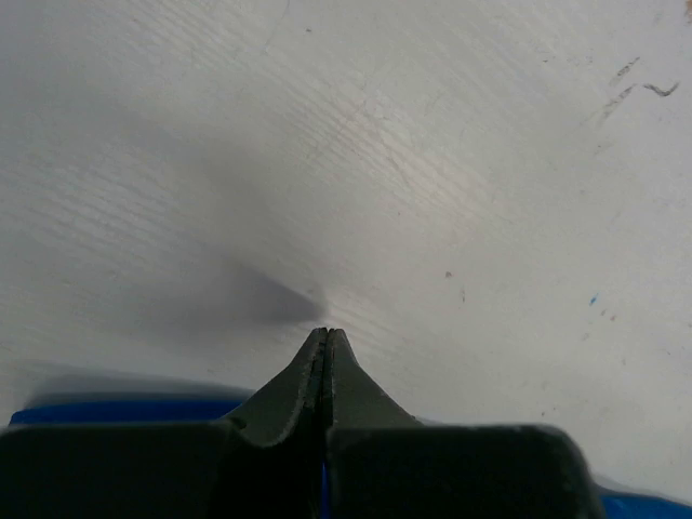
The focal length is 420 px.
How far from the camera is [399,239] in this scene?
0.16m

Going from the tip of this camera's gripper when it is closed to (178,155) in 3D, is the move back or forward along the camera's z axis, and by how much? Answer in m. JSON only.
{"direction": "back", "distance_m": 0.020}

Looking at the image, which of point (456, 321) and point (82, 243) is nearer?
point (82, 243)

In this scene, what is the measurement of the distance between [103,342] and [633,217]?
0.710ft

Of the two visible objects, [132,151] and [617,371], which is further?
[617,371]

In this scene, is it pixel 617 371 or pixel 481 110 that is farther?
pixel 617 371

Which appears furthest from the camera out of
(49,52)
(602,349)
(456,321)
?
(602,349)

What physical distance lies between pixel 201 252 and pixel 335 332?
5.2 cm

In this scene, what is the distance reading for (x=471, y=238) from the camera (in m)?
0.17

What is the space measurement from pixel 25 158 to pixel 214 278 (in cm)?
6.3

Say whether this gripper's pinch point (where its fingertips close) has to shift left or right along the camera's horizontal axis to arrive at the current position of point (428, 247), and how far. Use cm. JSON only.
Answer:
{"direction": "right", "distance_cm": 3.7}

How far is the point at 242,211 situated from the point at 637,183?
161mm

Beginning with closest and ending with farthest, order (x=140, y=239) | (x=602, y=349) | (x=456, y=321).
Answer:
(x=140, y=239), (x=456, y=321), (x=602, y=349)

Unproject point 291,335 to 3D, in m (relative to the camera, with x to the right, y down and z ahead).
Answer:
(-0.023, 0.028, 0.160)

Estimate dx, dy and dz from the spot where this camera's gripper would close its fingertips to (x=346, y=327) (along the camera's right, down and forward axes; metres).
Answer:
(0.006, 0.001, 0.017)

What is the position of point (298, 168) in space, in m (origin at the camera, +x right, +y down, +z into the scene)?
(-0.018, -0.031, 0.139)

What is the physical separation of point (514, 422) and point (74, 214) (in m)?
0.21

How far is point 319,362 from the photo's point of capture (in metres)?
0.11

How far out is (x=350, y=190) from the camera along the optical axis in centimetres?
14.6

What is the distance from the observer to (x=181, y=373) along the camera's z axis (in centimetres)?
15.4

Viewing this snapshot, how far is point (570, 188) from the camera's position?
16.8 centimetres

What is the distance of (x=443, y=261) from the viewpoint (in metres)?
0.17

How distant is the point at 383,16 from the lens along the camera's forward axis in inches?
5.08

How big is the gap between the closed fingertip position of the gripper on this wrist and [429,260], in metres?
0.05

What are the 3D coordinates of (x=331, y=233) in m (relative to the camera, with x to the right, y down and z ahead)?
(-0.008, -0.011, 0.150)

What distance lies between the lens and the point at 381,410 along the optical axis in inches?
3.08
